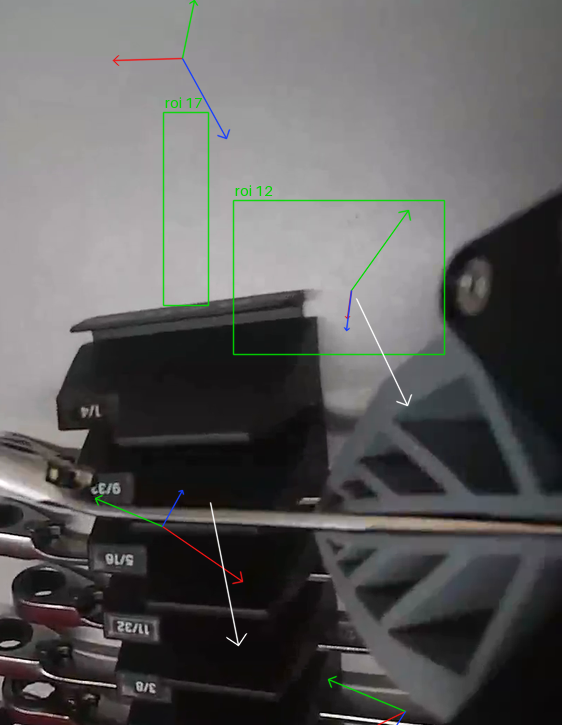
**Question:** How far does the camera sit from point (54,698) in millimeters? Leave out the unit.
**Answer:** 180

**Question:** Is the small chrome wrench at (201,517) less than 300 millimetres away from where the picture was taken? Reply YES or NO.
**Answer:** YES.

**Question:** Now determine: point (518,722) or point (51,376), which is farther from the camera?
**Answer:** point (51,376)

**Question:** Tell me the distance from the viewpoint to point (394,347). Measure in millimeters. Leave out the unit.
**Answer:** 152

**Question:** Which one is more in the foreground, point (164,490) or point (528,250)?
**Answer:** point (528,250)

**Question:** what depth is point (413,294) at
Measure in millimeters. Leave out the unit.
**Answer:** 149

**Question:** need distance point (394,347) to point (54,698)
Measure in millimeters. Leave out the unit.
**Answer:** 138

